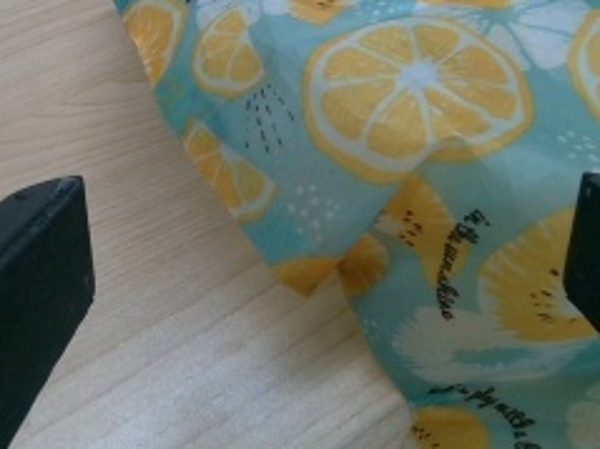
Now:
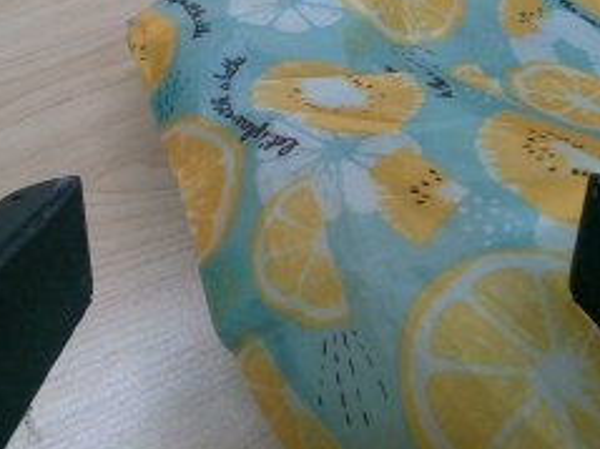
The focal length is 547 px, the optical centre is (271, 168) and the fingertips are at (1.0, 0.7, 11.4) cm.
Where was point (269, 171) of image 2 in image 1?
[207, 10]
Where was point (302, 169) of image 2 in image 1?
[232, 2]
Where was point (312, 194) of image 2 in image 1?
[239, 13]
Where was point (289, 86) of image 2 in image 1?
out of view
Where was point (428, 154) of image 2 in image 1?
out of view
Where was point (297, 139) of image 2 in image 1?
out of view
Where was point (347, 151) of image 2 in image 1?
out of view
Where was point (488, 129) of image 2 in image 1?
out of view
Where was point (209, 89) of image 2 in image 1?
out of view
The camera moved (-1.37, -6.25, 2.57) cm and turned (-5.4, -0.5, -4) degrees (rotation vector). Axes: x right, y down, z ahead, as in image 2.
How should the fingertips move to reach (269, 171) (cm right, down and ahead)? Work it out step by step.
Same point in image 1: (207, 10)
Lens distortion: small
Without the rotation = (207, 10) rotated by (5.4, 0.5, 4) degrees = (223, -51)
Parallax in y = -51 - 171 = -222 px
Pixels from centre = -51 - 168 = -219 px
Depth = (focal length * move down - pixels from centre * move ahead) / parallax = (547 * (-6.25) - (-219) * 2.57) / (-222) = (-3418.75 - (-562.83)) / (-222) = -2855.92 / (-222) = 12.9 cm
Right of the camera = (x - centre x) * depth / focal length = (269 - 271) * 12.9 / 547 = 0.0 cm
Down from the camera = (y - centre y) * depth / focal length = (171 - 168) * 12.9 / 547 = 0.1 cm
Offset = (right, down, depth) - fingertips = (0.0, 0.1, 12.9) - (1.0, 0.7, 11.4) = (-1.0, -0.6, 1.5) cm
Would the fingertips close on that exact spot? no
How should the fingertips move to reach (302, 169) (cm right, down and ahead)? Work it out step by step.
Same point in image 1: (232, 2)
Lens distortion: small
Without the rotation = (232, 2) rotated by (5.4, 0.5, 4) degrees = (249, -58)
Parallax in y = -58 - 169 = -227 px
Pixels from centre = -58 - 168 = -226 px
Depth = (focal length * move down - pixels from centre * move ahead) / parallax = (547 * (-6.25) - (-226) * 2.57) / (-227) = (-3418.75 - (-580.82)) / (-227) = -2837.93 / (-227) = 12.5 cm
Right of the camera = (x - centre x) * depth / focal length = (302 - 271) * 12.5 / 547 = 0.7 cm
Down from the camera = (y - centre y) * depth / focal length = (169 - 168) * 12.5 / 547 = 0.0 cm
Offset = (right, down, depth) - fingertips = (0.7, 0.0, 12.5) - (1.0, 0.7, 11.4) = (-0.3, -0.7, 1.1) cm
Would the fingertips close on that exact spot? maybe
